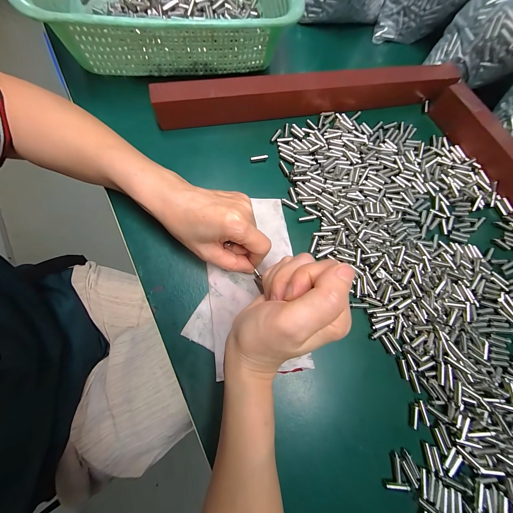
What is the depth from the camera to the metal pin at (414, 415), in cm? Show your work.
Edge pixels: (415, 403), (414, 430)
Physical span parallel to the image plane ≈ 2.4 cm
Span in pixels = √((415 − 414)² + (430 − 403)²) = 27 px
Focal length ≈ 220 px
Depth = focal length × physical span / span in pixels = 220 × 2.4 / 27 = 19.6 cm
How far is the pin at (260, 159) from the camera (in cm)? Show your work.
Edge pixels: (249, 160), (268, 157)
Physical span parallel to the image plane ≈ 2.3 cm
Span in pixels = √((268 − 249)² + (160 − 157)²) = 19 px
Depth = focal length × physical span / span in pixels = 220 × 2.3 / 19 = 26.6 cm
